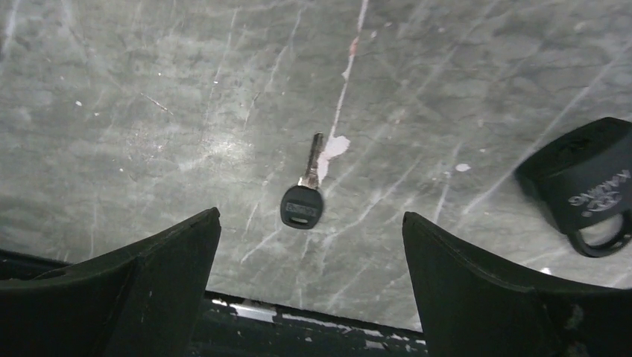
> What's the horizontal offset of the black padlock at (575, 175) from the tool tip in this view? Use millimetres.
142 mm right
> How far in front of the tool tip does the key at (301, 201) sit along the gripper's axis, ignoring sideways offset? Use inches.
~1.5 in
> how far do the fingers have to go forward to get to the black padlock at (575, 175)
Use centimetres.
~3.0 cm
